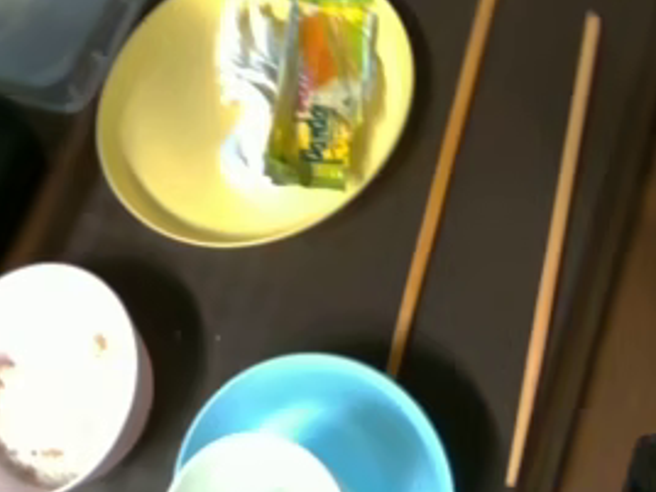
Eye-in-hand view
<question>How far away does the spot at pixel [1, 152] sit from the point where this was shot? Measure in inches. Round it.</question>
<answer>19 in</answer>
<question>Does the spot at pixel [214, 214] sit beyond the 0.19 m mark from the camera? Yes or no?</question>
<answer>yes</answer>
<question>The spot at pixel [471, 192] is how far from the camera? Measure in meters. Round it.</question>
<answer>0.41 m</answer>
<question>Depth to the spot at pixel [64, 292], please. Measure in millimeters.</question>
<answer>412 mm</answer>
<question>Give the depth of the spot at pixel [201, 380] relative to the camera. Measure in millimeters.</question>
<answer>410 mm</answer>
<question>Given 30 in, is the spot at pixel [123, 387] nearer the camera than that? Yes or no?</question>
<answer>yes</answer>
